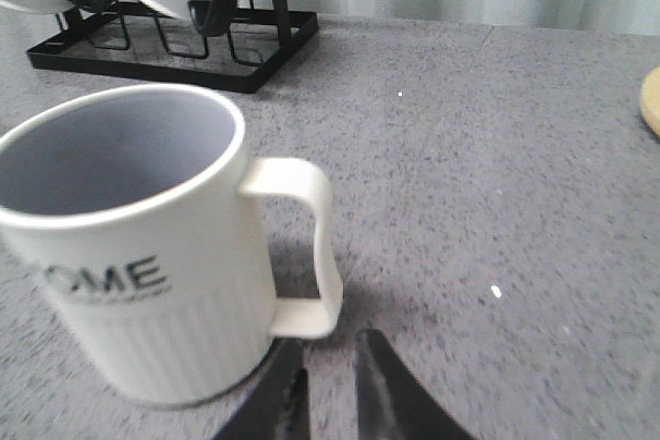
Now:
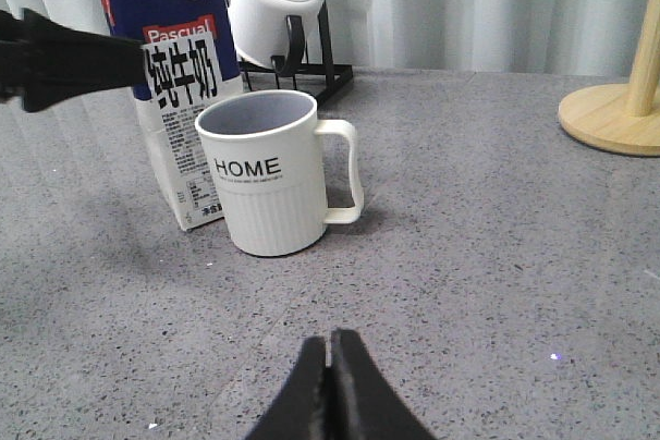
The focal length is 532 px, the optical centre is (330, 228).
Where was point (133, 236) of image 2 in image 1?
out of view
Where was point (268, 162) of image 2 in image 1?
[135, 268]
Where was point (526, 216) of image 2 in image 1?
[634, 317]
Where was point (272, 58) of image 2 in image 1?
[191, 4]
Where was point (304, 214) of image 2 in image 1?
[227, 337]
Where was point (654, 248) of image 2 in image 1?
out of view
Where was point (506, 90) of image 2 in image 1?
[544, 58]
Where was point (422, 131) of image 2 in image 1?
[426, 126]
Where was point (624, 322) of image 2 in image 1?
out of view
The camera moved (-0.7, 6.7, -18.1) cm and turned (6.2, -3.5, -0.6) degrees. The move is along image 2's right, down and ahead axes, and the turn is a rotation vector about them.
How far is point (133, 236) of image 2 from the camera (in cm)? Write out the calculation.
In image 1: out of view, so can't triangulate
Depth ~ 42.9 cm
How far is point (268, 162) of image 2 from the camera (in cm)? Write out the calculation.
In image 1: (135, 268)
Lens distortion: small
Corrected for the turn = (135, 268) rotated by (-6.2, 3.5, 0.6) degrees = (168, 323)
Shift in y = 323 - 162 = 161 px
Pixels from centre = 323 - 228 = 95 px
Depth = (focal length * move down - pixels from centre * move ahead) / shift = (532 * 6.7 - 95 * (-18.1)) / 161 = (3564.4 - (-1719.5)) / 161 = 5283.9 / 161 = 32.8 cm
